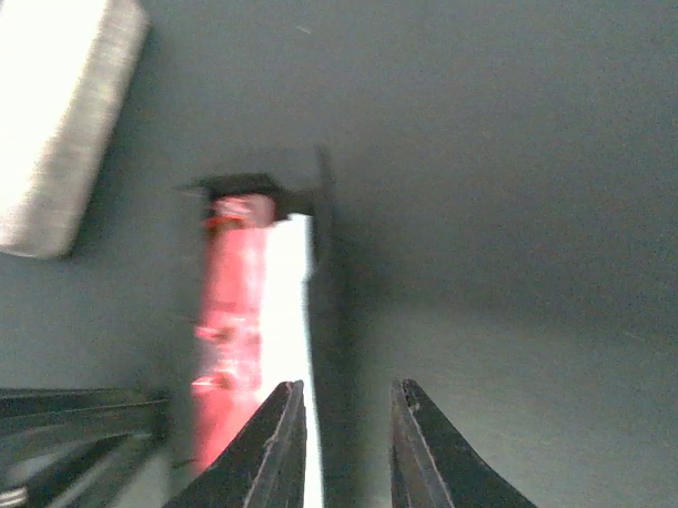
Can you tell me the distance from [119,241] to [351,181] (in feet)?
0.43

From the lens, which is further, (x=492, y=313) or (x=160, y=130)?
(x=160, y=130)

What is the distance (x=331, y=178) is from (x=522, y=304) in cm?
10.6

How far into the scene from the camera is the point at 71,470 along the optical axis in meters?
0.17

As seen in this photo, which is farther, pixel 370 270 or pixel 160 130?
pixel 160 130

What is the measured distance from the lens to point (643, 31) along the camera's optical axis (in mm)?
201

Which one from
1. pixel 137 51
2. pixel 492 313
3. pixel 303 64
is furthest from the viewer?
pixel 137 51

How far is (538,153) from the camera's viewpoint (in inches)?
7.84

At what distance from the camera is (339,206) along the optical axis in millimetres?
214

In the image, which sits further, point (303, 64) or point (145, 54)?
point (145, 54)

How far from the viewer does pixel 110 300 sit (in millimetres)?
229

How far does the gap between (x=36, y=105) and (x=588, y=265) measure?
0.28 m

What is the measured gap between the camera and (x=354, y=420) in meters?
0.19

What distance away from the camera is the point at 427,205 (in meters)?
0.20

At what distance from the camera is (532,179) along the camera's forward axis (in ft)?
0.65

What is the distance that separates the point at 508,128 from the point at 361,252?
0.298 feet

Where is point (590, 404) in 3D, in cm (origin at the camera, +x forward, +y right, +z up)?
(17.4, 10.1, -6.0)

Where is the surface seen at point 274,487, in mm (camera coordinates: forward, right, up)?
(61, -9, -33)

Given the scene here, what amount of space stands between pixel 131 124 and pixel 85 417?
6.59 inches

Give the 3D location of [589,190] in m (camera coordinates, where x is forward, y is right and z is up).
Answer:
(0.191, 0.111, 0.028)

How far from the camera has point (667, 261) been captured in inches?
7.05

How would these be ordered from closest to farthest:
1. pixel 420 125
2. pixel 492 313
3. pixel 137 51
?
pixel 492 313, pixel 420 125, pixel 137 51

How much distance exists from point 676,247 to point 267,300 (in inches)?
6.79
